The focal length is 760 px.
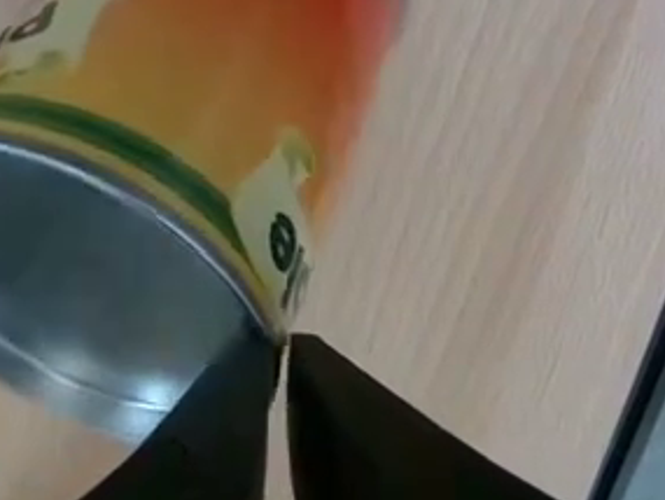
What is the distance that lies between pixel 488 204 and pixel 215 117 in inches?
5.50

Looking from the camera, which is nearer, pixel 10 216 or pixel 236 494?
pixel 236 494

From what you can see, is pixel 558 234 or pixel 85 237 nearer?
pixel 85 237

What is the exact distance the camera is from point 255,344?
3.98 inches

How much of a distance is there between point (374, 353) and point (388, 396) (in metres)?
0.139

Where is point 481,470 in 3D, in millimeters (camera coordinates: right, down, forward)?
(13, 20, 70)

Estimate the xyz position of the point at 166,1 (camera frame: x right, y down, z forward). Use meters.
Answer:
(-0.024, -0.035, 0.105)

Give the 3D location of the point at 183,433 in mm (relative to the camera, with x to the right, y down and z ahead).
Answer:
(-15, 18, 72)

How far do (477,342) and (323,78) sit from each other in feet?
0.434

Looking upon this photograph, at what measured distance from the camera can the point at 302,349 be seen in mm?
100

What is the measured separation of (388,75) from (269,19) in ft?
0.321

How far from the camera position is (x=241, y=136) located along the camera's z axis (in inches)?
3.90

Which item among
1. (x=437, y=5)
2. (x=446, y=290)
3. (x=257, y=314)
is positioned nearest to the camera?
(x=257, y=314)

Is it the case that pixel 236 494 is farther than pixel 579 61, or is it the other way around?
pixel 579 61

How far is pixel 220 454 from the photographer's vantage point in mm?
69

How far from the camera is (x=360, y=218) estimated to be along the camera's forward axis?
0.215 m

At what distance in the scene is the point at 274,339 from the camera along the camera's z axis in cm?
10.0

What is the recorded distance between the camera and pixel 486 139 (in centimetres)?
21.9

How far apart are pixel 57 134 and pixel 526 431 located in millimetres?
196

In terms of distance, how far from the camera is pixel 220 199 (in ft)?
0.301

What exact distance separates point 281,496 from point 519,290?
0.305 feet

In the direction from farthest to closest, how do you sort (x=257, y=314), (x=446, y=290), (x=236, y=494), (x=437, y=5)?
1. (x=446, y=290)
2. (x=437, y=5)
3. (x=257, y=314)
4. (x=236, y=494)

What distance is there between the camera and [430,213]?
220 mm
